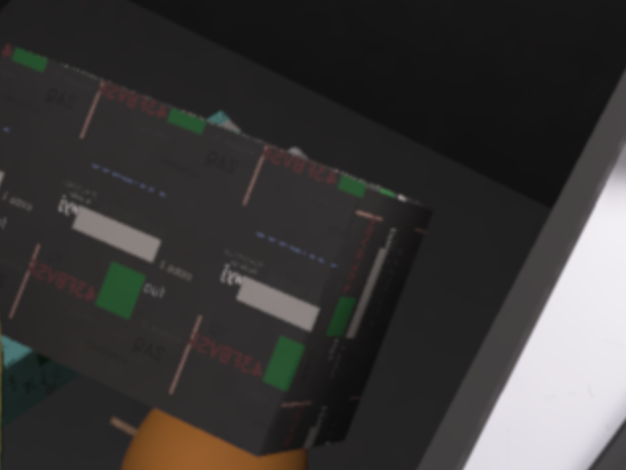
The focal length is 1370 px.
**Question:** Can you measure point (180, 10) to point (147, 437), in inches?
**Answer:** ~7.9 in

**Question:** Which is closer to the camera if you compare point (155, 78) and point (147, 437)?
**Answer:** Point (147, 437)

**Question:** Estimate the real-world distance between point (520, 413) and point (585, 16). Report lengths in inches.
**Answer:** ~5.9 in

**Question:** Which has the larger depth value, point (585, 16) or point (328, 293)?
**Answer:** Point (585, 16)

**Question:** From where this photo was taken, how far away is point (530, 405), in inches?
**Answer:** ~19.8 in

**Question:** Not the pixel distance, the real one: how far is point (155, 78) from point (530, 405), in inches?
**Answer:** ~7.8 in

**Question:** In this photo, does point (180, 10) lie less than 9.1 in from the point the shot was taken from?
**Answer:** Nope

